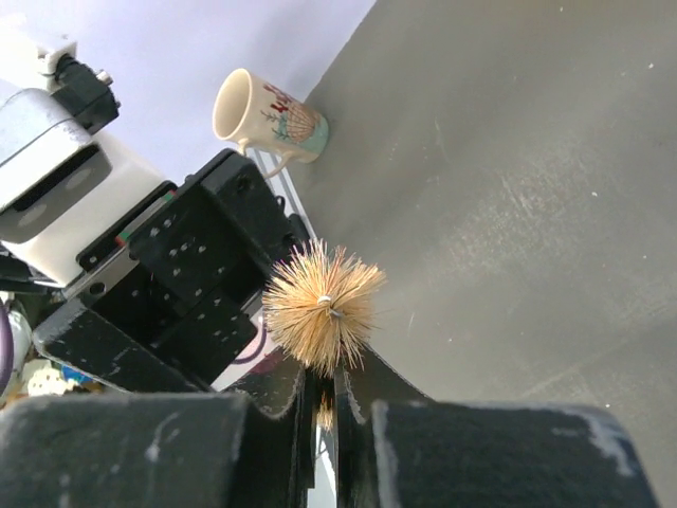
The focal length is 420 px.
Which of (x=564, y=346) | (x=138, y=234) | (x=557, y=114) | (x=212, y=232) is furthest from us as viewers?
(x=557, y=114)

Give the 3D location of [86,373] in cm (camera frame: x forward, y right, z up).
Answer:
(15.4, -9.4, -4.3)

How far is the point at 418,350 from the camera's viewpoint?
0.443 metres

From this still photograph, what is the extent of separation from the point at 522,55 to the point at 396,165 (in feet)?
0.561

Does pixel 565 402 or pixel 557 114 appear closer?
pixel 565 402

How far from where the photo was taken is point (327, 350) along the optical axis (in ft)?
0.329

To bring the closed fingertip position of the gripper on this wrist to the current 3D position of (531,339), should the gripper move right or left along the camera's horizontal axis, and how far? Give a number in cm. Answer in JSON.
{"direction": "right", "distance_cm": 17.4}

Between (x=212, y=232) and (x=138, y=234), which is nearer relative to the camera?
(x=138, y=234)

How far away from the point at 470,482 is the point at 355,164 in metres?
0.537

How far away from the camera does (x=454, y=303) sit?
1.381 ft

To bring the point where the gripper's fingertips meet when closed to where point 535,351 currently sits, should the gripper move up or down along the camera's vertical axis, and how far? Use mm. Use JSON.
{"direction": "down", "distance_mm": 62}

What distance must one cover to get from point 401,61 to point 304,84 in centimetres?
19.3

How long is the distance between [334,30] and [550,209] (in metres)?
0.432

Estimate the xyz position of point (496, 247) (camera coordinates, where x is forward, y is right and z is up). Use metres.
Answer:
(0.397, 0.152, 0.010)

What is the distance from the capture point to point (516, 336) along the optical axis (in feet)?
1.221

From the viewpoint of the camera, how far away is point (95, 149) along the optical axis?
140 mm

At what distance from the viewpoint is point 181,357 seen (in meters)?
0.195

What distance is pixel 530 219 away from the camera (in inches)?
14.86

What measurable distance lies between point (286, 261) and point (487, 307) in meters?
0.270

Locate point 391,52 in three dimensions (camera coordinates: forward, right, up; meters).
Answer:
(0.529, 0.069, 0.263)

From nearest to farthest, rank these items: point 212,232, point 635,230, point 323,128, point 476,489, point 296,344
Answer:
point 476,489
point 296,344
point 212,232
point 635,230
point 323,128

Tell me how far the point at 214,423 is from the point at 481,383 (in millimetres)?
399

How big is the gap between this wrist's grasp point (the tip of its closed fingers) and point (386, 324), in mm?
339

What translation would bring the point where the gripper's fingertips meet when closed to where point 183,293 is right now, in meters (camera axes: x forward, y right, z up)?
(0.034, -0.065, 0.004)

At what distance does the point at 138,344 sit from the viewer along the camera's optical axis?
16.4 centimetres

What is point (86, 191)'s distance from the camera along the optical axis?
0.161 meters

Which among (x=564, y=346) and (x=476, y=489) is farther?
(x=564, y=346)
